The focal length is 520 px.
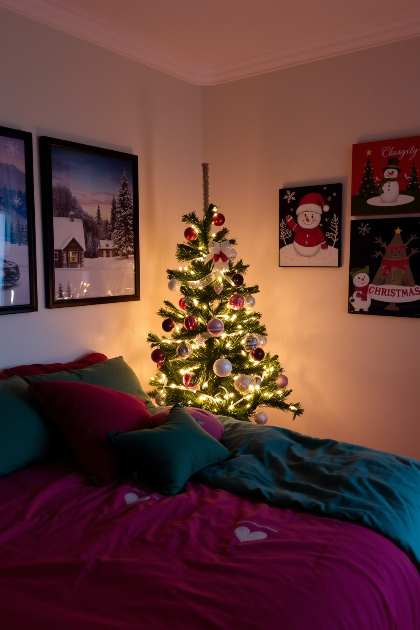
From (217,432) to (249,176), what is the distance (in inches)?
76.1

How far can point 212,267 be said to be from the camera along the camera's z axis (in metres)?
3.05

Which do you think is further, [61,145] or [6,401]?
[61,145]

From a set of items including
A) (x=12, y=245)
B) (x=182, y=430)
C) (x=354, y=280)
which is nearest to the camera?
(x=182, y=430)

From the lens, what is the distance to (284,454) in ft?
6.95

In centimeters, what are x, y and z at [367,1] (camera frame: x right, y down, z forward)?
(80, -160, 263)

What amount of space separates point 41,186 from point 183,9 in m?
1.20

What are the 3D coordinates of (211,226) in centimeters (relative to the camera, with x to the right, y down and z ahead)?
(1, -54, 312)

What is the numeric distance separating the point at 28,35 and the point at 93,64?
0.42 metres

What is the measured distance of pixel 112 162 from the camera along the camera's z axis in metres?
3.09

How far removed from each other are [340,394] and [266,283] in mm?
884

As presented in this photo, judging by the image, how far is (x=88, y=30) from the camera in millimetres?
2859

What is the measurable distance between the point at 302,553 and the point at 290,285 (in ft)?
7.18

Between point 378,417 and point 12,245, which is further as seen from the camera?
point 378,417

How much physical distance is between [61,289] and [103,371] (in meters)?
0.56

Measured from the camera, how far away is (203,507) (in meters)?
1.73

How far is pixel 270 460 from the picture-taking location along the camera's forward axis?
2035 millimetres

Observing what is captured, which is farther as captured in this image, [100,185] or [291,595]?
[100,185]

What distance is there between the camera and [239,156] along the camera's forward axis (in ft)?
11.6

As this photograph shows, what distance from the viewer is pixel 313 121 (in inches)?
127

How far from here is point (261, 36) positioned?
10.0 ft

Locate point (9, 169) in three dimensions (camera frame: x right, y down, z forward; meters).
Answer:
(-0.98, -0.72, 2.54)

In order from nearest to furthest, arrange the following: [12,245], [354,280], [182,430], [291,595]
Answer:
[291,595] → [182,430] → [12,245] → [354,280]
